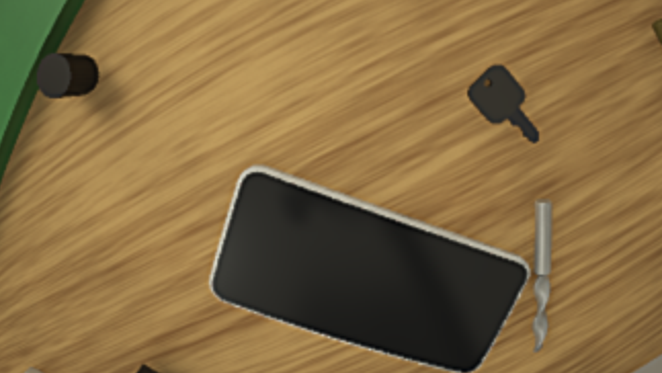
Q1. the depth at the spot at pixel column 226, row 54 (centimetres)?
A1. around 20.3 cm

Q2. How much distance lies between the phone at column 363, row 273 and the spot at pixel column 58, row 68, point to point (centimetres)?
A2. around 17.6 cm

Q3. Compute the depth of the key at column 501, row 101 in camera coordinates. Answer in centimetres.
A3. around 20.0 cm

Q4. For the log: distance between the cap at column 66, row 74 and the key at column 501, row 101 (centimetres)?
A4. around 20.3 cm

Q5. Report the depth value at the spot at pixel column 320, row 27. Answer in centimetres.
A5. around 19.9 cm

Q6. Which one is deeper in the image, the spot at pixel column 435, row 349 or the cap at column 66, row 74?
A6. the spot at pixel column 435, row 349

Q7. the depth at the phone at column 363, row 273 (centimetres)?
A7. around 21.7 cm

Q8. what is distance of the spot at pixel column 560, row 142 to the camera
Answer in centimetres.
A8. around 20.6 cm

